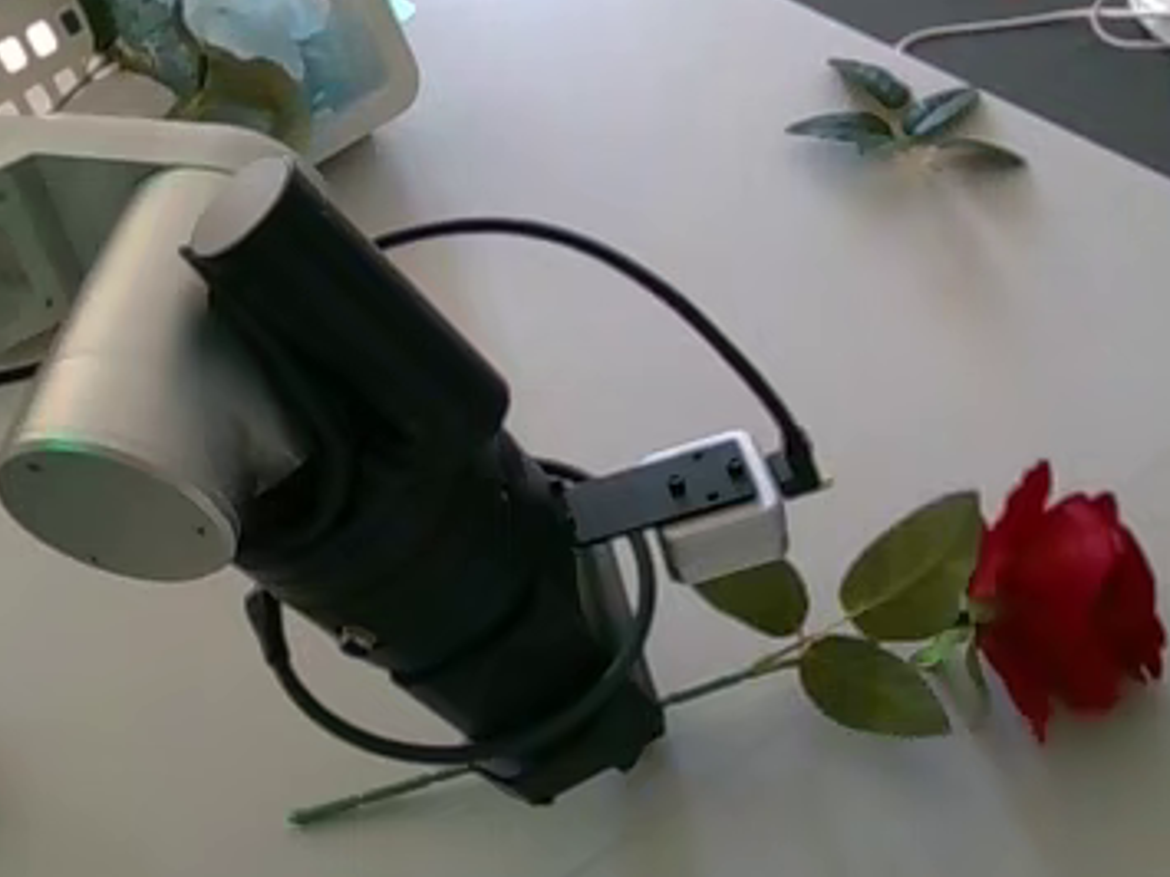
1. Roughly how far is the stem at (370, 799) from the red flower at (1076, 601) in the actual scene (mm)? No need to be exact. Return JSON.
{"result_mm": 275}
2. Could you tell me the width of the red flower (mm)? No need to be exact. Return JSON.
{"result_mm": 64}
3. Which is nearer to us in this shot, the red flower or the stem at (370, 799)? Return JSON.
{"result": "red flower"}
